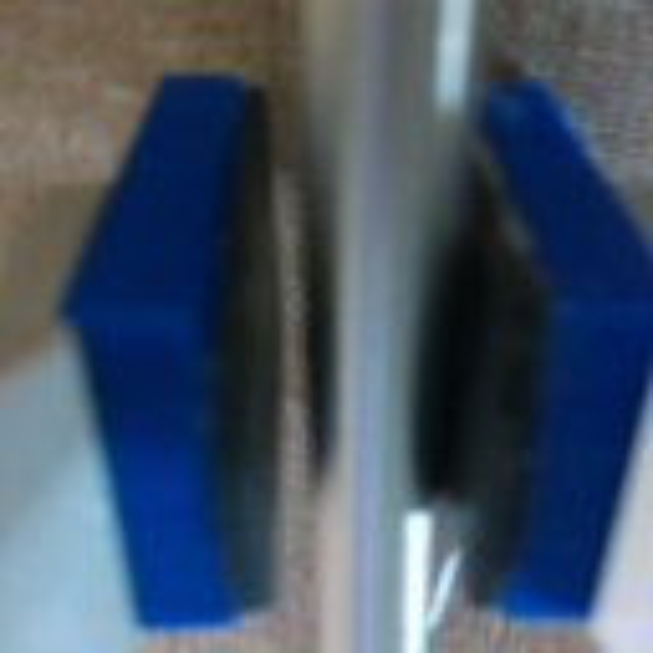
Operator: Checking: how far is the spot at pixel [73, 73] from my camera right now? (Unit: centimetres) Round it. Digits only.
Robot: 11
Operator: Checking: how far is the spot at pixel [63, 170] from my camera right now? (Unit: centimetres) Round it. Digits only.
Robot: 11
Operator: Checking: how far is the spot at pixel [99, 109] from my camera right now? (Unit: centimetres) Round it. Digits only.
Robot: 11
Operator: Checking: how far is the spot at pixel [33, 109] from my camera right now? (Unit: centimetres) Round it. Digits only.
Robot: 11
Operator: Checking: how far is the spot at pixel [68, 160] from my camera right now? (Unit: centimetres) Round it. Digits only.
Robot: 11
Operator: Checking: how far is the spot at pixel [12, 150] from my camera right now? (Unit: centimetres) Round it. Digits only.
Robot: 11
